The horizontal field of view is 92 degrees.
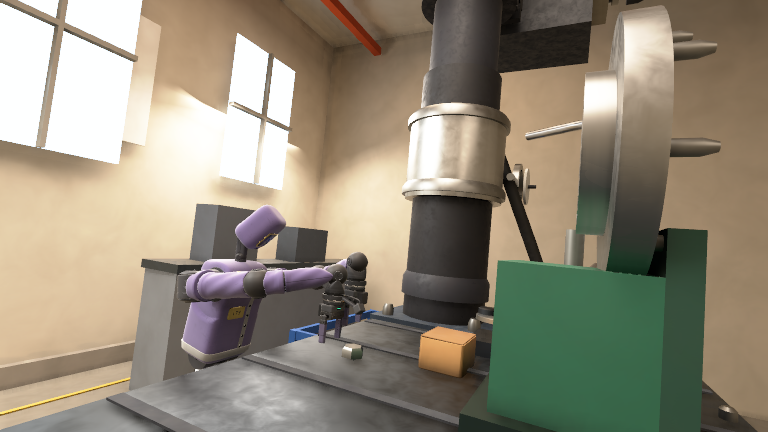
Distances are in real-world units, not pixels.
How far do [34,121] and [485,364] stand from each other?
3.134 metres

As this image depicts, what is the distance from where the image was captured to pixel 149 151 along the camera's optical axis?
328.2cm

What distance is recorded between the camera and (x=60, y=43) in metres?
2.531

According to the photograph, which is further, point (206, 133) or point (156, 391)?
point (206, 133)

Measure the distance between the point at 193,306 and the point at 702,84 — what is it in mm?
4613

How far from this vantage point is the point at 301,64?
4.990 metres

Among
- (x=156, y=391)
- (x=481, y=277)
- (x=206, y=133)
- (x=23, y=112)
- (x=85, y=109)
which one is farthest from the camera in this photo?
(x=206, y=133)

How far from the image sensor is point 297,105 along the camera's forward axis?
4.964 metres

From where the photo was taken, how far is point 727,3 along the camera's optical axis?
3.547 m

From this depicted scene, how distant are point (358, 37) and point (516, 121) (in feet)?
7.365

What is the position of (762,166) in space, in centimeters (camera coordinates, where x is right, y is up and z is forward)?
(335.3, 43.9, 331.7)

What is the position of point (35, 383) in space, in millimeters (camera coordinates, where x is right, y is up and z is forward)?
(-2389, -1148, 2567)

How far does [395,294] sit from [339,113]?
269.8 centimetres

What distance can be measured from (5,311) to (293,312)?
200.6 centimetres

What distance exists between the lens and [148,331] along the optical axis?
2574 millimetres

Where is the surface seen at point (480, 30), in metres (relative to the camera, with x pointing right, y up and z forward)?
(0.451, 0.867, 1.750)

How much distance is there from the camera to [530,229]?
5.691 ft

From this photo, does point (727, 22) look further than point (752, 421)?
Yes

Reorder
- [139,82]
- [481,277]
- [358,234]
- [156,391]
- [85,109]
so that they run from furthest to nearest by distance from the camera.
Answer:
1. [358,234]
2. [139,82]
3. [85,109]
4. [481,277]
5. [156,391]

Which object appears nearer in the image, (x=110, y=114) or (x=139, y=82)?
(x=110, y=114)

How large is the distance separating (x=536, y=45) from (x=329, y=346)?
6.556ft

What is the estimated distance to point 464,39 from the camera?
174.5 cm

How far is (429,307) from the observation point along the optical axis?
1.657 meters
